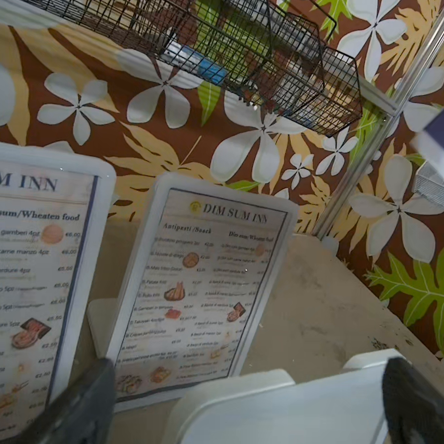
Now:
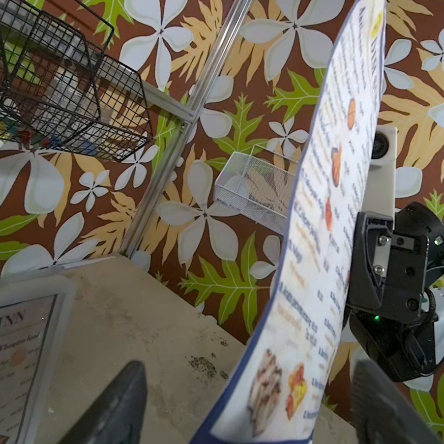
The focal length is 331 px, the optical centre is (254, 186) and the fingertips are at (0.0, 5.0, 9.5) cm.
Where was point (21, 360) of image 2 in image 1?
[260, 253]
